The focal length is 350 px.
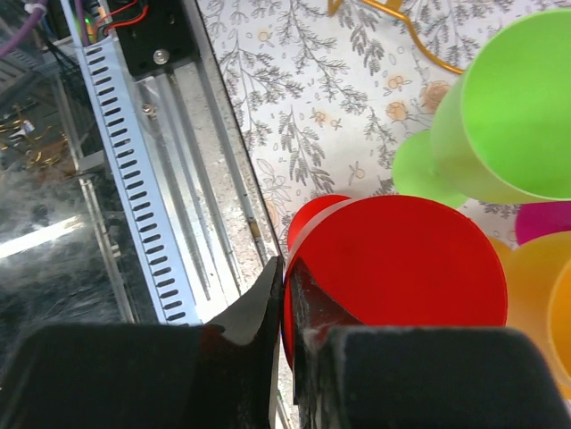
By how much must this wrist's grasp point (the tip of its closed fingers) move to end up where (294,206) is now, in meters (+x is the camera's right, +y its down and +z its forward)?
(0.006, -0.029, 0.173)

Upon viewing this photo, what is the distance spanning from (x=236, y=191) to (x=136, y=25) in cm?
18.8

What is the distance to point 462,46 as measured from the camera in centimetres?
31.3

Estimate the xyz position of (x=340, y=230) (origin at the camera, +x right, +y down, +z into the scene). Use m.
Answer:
(0.021, 0.005, 0.140)

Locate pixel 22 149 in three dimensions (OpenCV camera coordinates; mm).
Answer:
(-269, -69, 348)

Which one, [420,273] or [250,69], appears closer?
[420,273]

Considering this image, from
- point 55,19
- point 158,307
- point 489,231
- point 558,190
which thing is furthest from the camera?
point 55,19

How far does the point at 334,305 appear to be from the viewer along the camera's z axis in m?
0.091

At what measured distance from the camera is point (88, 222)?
1.111 ft

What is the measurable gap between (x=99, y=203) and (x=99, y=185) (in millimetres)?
18

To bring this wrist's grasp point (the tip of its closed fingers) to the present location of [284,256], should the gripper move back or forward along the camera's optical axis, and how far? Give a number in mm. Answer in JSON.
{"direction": "forward", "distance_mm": 172}

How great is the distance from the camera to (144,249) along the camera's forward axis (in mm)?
333

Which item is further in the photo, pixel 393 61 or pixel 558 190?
pixel 393 61

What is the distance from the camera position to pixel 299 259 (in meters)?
0.131

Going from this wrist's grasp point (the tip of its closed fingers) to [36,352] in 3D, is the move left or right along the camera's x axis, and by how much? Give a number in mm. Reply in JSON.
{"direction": "left", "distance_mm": 23}

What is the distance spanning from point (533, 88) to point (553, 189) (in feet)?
0.192

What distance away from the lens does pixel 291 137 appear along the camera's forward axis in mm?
324

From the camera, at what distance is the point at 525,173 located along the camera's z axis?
0.211 m

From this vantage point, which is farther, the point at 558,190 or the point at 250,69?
the point at 250,69

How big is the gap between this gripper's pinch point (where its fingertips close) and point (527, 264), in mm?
125

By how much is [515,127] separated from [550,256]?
10.0 cm

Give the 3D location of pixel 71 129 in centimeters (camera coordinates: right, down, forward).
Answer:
(-21.6, -8.9, 34.5)

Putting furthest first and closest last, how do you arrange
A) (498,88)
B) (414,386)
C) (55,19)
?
(55,19), (498,88), (414,386)

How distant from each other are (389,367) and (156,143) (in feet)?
1.130

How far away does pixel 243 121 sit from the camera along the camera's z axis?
329 mm

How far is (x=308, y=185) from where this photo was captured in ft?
1.054

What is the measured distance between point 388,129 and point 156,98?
0.732 feet
